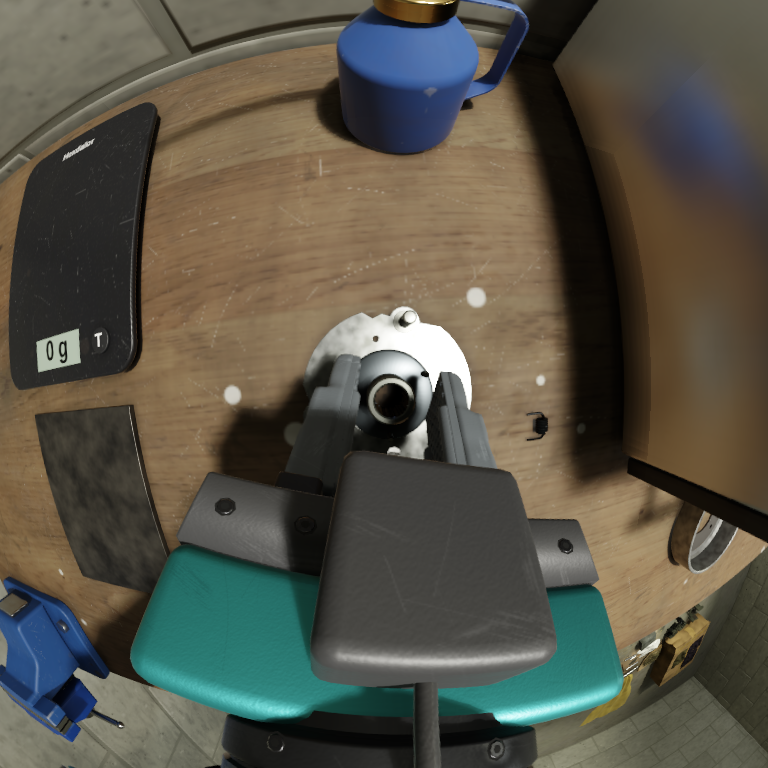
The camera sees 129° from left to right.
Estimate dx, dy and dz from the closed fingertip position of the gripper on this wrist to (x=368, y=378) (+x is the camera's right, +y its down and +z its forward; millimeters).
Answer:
(-14, -5, 34)

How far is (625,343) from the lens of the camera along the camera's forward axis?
0.18 meters

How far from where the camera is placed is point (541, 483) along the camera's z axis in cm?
21.1

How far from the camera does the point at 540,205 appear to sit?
0.19m

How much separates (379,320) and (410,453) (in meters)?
0.08

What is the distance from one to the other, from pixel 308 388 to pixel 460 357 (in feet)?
0.30

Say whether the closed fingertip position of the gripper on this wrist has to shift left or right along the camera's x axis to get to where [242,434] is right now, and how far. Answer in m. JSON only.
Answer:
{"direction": "left", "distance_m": 0.094}

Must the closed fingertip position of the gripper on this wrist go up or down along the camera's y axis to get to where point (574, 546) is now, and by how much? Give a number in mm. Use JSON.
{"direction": "down", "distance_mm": 38}

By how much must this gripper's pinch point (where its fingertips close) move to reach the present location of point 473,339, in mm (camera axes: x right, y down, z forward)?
(49, -29, 42)

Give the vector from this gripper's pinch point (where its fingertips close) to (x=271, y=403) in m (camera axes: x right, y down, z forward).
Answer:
(-0.073, 0.010, 0.040)

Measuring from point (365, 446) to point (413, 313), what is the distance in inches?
3.25

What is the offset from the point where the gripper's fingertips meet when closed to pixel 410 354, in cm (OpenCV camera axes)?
(1.0, -1.9, 3.6)

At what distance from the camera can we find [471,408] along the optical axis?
0.20 meters

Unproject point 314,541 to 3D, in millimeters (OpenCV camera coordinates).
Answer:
(-14, 31, 62)

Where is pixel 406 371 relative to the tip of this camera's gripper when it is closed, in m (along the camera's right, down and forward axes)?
(0.008, -0.009, 0.035)

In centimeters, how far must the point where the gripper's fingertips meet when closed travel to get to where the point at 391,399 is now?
4.3

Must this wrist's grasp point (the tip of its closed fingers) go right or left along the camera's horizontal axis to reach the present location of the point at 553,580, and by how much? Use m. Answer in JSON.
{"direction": "right", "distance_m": 0.032}

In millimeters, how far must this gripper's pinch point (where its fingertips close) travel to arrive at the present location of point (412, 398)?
15

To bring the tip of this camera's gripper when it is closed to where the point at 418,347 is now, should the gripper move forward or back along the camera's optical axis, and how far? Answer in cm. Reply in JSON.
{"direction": "forward", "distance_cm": 3.6}

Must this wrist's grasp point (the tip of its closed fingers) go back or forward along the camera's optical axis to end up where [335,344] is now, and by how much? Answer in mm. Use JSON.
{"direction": "forward", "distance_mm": 34}
